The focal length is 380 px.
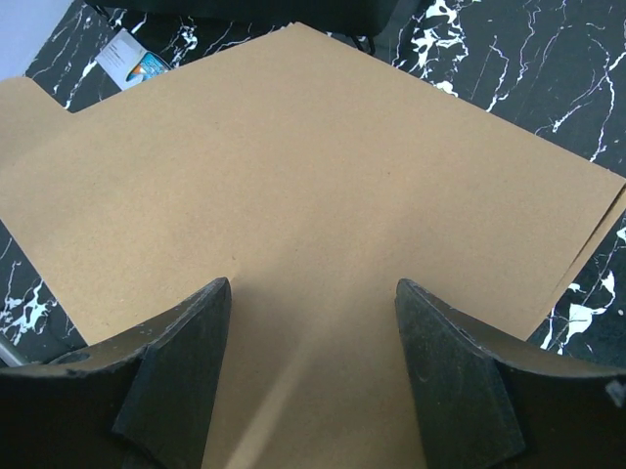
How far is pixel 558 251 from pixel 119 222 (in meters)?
0.194

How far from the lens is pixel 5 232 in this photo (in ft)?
1.411

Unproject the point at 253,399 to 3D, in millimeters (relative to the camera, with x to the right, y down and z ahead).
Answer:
(-23, 57, 137)

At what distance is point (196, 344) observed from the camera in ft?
0.350

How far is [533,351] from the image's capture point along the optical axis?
0.080 m

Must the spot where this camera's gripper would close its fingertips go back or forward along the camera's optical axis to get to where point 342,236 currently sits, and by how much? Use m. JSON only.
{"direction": "forward", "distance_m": 0.021}

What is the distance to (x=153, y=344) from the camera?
0.084 meters

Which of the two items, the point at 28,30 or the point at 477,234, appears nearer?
the point at 477,234

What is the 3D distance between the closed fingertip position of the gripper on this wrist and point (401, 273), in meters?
0.038

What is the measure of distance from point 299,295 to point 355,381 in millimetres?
40

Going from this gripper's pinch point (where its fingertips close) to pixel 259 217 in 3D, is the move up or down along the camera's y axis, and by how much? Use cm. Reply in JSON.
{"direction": "up", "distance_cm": 2.9}

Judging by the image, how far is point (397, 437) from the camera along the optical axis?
0.416ft

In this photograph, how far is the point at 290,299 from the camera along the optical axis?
0.510 feet

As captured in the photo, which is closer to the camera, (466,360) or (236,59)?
(466,360)

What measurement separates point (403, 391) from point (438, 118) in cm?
14.9

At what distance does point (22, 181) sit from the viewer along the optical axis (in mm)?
192

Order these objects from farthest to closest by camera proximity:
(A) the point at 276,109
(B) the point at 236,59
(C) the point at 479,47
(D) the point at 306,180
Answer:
(C) the point at 479,47 > (B) the point at 236,59 > (A) the point at 276,109 > (D) the point at 306,180

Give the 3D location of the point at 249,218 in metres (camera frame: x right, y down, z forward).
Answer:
(-0.031, -0.009, 0.178)

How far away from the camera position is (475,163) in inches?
7.47

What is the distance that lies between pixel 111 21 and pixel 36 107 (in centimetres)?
33.7

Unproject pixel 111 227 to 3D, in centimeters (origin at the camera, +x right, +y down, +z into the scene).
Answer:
(-9.5, -0.5, 17.7)

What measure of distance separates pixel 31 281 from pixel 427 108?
1.378 ft

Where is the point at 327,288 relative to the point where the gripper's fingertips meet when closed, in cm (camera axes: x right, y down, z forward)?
(0.6, 0.1, 0.8)

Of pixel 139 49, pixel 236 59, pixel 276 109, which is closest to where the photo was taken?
pixel 276 109

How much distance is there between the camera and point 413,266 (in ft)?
0.526

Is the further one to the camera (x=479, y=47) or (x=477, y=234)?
(x=479, y=47)

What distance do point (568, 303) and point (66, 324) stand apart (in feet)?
1.394
